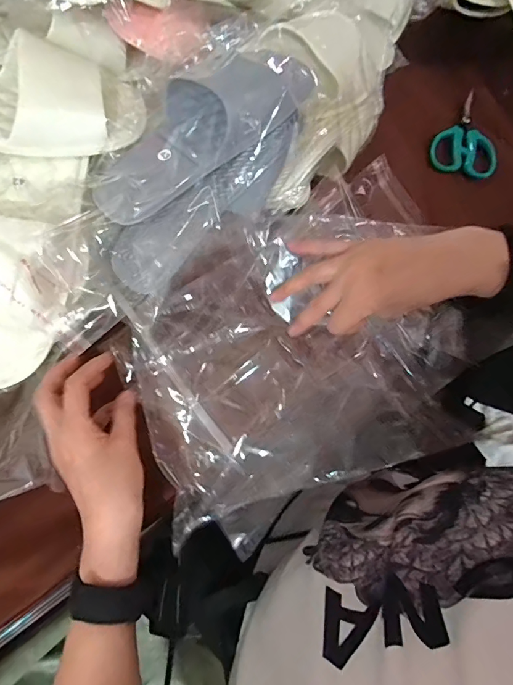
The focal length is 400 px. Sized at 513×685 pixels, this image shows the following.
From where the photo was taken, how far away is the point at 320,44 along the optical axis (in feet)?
1.399

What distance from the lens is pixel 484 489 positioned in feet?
0.976

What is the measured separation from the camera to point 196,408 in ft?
1.269

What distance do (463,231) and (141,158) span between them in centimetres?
29.6

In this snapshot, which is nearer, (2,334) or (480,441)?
(2,334)

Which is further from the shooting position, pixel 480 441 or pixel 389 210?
pixel 480 441

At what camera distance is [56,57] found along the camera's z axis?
1.195 ft

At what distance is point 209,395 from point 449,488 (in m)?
0.221

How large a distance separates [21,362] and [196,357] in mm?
150

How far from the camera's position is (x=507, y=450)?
674 millimetres

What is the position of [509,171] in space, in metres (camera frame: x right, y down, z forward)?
(0.327, -0.221, 0.518)

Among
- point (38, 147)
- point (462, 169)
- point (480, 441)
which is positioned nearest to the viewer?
point (38, 147)

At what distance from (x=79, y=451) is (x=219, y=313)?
176 mm

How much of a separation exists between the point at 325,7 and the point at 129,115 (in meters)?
0.269

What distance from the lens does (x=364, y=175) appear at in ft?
1.506

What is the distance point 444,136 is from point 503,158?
0.081 m

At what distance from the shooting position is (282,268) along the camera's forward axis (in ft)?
1.291

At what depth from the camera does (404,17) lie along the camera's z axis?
607mm

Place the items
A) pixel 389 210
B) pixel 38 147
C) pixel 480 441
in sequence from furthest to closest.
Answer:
pixel 480 441 → pixel 389 210 → pixel 38 147

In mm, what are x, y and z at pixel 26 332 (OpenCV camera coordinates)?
(-195, -9, 339)

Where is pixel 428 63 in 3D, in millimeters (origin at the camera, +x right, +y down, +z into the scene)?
(249, -402, 579)

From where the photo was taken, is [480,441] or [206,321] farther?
[480,441]

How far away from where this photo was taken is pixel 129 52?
0.434 meters
